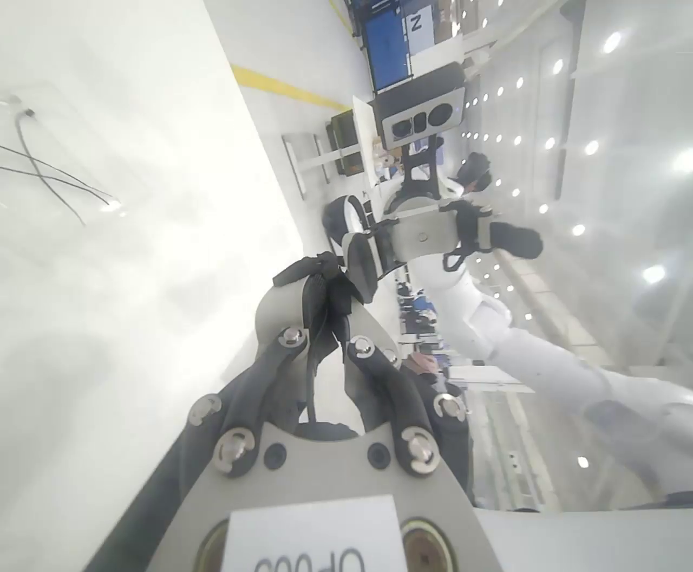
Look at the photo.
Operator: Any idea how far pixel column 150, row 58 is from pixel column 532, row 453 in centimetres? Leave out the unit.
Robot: 664
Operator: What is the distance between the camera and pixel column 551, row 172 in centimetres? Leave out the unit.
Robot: 491
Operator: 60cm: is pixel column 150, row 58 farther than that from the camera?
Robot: No
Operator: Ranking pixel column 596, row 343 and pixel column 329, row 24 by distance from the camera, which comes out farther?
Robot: pixel column 596, row 343
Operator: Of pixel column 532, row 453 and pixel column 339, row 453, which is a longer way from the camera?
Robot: pixel column 532, row 453
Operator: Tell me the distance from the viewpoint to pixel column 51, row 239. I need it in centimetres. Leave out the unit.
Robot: 20
